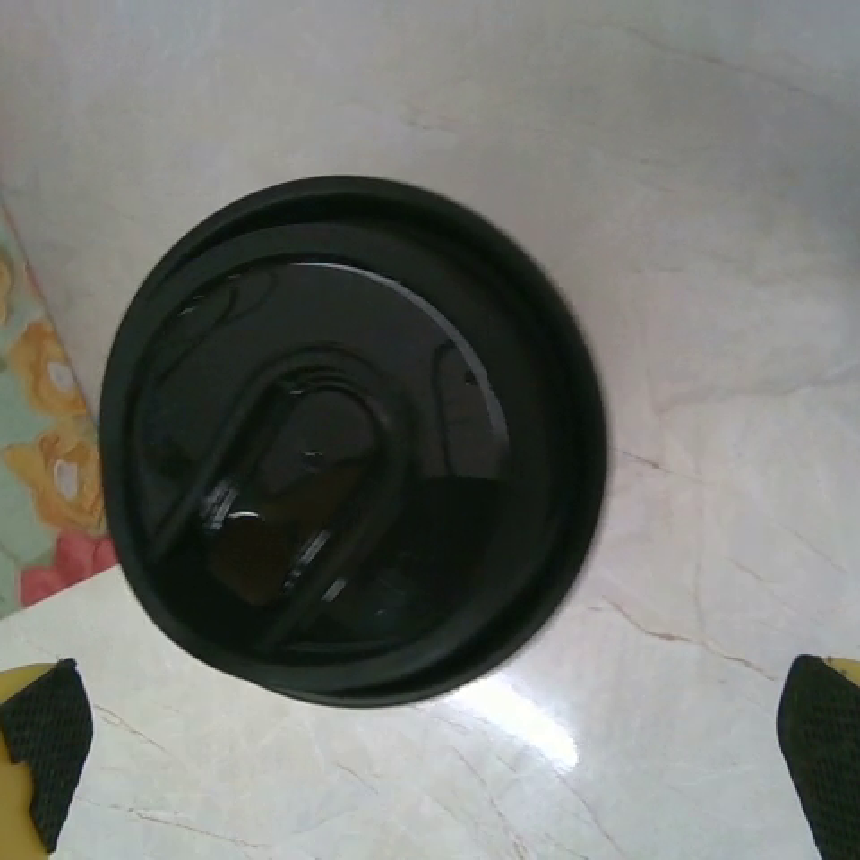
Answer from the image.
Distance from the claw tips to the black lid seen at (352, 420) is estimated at 40 mm.
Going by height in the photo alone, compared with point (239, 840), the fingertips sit higher.
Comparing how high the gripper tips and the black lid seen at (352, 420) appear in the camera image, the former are lower.
